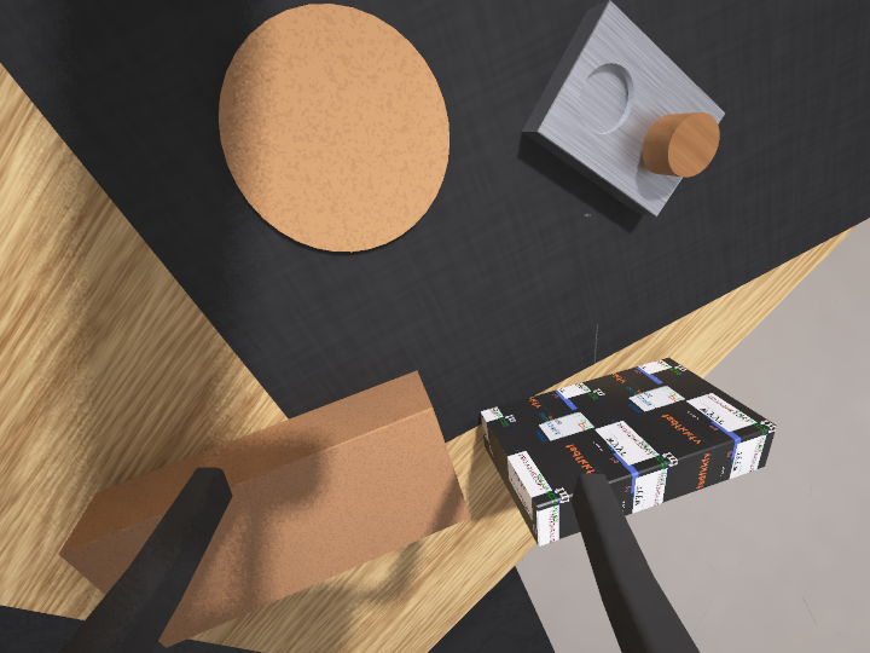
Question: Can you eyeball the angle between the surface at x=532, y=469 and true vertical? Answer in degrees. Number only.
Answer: 0

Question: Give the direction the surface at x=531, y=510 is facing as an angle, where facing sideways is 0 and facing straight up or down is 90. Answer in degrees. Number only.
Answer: 1

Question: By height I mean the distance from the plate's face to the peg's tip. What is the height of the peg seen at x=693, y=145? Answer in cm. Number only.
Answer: 2

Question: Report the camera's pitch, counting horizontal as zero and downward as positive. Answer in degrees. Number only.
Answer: 62

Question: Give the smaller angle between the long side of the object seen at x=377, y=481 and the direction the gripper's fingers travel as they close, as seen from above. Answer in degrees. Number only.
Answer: 16

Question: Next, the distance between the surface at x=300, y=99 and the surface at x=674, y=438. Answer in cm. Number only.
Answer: 25

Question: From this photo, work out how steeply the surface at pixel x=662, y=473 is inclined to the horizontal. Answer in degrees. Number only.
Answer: 0

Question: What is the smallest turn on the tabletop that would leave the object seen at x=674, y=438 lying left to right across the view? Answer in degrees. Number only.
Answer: 8

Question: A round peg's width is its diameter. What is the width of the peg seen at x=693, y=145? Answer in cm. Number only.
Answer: 3

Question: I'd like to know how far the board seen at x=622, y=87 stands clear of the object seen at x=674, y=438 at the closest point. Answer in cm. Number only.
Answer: 11

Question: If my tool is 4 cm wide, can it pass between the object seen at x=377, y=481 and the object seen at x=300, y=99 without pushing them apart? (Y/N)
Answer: Y

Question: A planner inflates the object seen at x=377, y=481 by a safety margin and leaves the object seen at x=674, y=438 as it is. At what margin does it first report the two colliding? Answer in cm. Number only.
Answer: 3

